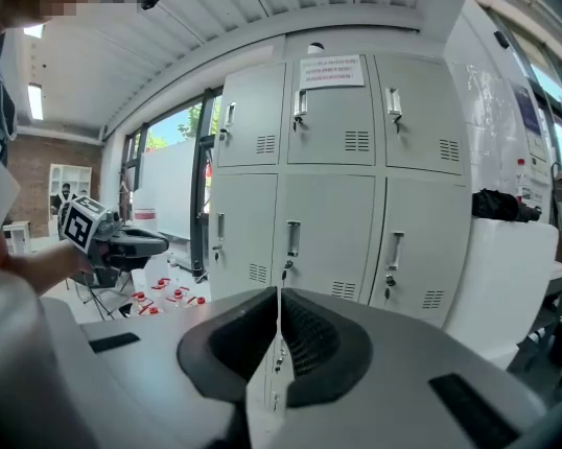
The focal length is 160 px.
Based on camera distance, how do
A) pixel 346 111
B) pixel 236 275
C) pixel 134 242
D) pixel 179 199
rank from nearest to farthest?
pixel 134 242
pixel 346 111
pixel 236 275
pixel 179 199

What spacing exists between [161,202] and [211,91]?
66.29 inches

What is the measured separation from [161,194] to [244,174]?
7.178 feet

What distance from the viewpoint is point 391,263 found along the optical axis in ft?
1.312

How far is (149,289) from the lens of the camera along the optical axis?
1159mm

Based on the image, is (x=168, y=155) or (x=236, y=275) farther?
(x=168, y=155)

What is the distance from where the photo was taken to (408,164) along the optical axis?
1.187 feet

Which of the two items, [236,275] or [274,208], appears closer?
[274,208]

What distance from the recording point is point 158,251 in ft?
0.794

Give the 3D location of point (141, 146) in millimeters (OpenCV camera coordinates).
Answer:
(-2602, -1393, 2141)

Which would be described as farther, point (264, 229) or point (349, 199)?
point (264, 229)

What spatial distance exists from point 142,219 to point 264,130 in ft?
4.996

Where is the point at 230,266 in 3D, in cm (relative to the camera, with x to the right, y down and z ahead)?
(-20.0, 17.0, 60.8)

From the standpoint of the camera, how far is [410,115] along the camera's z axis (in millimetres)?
335

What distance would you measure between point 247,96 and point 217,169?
0.324m

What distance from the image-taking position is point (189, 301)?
115.6 centimetres

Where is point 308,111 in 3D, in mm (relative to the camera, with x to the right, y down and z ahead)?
(93, -370, 440)

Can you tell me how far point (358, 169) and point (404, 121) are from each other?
21.9 cm

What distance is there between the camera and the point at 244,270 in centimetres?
58.4

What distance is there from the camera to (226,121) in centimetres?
55.0

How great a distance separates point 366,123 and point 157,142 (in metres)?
3.029

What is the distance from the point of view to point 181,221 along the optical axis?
184.6 centimetres

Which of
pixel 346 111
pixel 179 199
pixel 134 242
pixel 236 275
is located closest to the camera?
pixel 134 242
